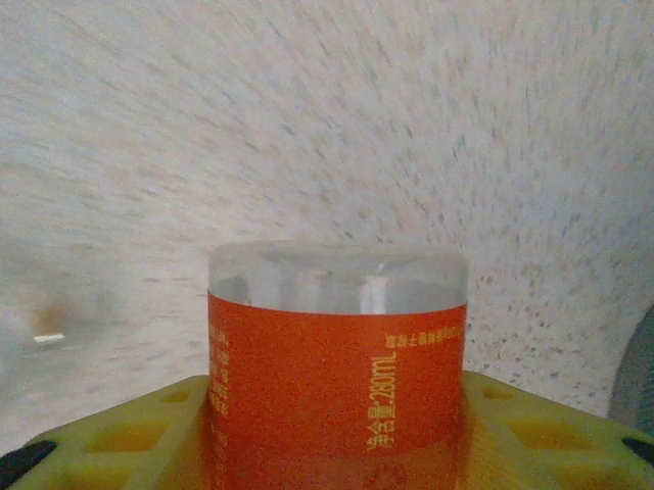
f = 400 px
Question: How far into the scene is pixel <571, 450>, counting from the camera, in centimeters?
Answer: It's 6.2 centimeters away.

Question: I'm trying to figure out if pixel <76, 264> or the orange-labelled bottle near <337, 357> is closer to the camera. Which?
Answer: It looks like the orange-labelled bottle near <337, 357> is nearer.

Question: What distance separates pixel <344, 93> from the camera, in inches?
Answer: Depth: 7.8 inches.

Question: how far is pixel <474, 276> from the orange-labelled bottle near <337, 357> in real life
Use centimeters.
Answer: roughly 14.6 centimeters

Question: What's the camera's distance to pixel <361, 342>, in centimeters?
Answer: Its depth is about 6.3 centimeters.

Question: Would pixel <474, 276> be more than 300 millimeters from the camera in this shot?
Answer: no

